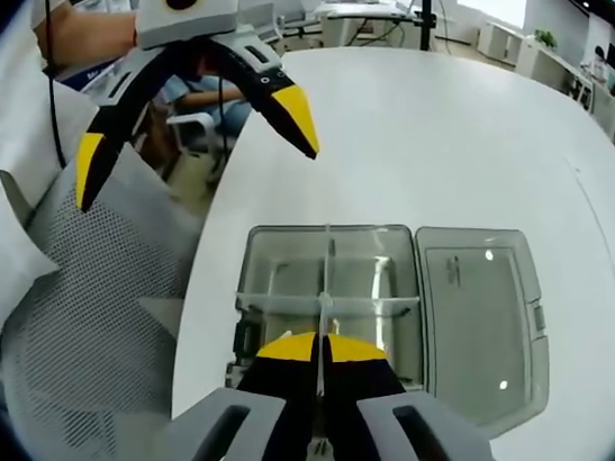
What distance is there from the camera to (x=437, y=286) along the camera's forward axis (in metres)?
0.14

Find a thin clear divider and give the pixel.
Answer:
(326, 279)

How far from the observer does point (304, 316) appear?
176mm

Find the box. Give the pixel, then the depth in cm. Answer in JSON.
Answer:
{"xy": [299, 279], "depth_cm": 19.3}

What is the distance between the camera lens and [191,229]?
0.777 ft

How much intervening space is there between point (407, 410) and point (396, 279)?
0.13 meters

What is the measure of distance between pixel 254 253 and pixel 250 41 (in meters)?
0.16

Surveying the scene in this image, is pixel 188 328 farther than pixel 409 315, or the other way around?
pixel 188 328

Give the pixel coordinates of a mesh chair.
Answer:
(86,325)

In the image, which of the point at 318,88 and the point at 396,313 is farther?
the point at 318,88

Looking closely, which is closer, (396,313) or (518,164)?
(396,313)

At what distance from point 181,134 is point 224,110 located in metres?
0.27

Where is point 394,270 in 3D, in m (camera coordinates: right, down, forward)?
(0.068, 0.032, 0.178)

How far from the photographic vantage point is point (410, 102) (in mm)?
315

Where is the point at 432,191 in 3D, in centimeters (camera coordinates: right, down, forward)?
(12.9, -4.0, 22.0)

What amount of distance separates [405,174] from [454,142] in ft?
0.35

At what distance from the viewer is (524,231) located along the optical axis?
0.18 meters

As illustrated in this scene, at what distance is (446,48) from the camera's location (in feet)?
8.00

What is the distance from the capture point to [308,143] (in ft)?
0.43

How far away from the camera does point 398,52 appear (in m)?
0.47
